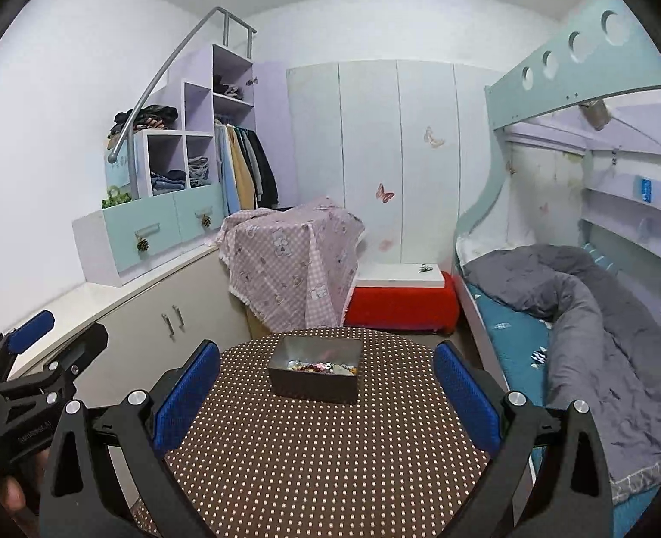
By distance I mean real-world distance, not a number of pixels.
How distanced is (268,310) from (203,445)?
1.023 m

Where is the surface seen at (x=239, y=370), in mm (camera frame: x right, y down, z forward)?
(-177, 199, 476)

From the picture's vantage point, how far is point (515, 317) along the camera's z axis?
99.0cm

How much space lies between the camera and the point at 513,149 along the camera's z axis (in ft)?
4.525

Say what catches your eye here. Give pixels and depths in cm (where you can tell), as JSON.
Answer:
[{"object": "dark metal tray", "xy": [313, 387], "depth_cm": 38.4}, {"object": "grey duvet", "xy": [584, 310]}, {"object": "low white cabinet", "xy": [123, 315], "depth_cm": 67.7}, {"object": "brown polka-dot cloth", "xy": [327, 453], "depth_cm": 30.1}]

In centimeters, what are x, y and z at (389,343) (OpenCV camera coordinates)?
(12.1, 15.2, 52.2)

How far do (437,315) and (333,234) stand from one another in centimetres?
81.8

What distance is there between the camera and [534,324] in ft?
3.005

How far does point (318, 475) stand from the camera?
0.877ft

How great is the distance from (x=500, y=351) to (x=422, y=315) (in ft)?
2.454

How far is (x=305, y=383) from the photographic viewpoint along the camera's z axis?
38.4 centimetres

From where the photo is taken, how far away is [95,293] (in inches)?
28.46

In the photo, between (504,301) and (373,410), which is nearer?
(373,410)

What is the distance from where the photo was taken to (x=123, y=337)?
0.666 meters

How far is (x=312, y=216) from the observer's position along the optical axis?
1.319m

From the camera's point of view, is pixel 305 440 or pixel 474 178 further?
pixel 474 178

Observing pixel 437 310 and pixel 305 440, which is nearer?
pixel 305 440

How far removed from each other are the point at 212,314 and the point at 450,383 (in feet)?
4.041
